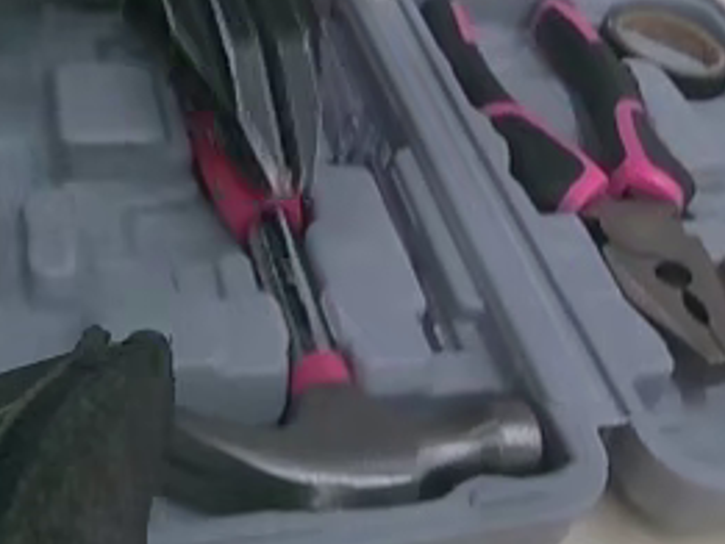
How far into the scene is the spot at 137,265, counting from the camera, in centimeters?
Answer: 22.3cm
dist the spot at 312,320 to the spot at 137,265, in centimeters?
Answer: 3.7cm
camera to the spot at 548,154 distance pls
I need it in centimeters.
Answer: 26.3cm
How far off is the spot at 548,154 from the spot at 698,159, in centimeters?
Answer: 4.7cm
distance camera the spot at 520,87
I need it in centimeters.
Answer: 30.0cm
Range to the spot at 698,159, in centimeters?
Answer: 28.2cm
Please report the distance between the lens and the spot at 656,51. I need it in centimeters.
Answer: 33.0cm
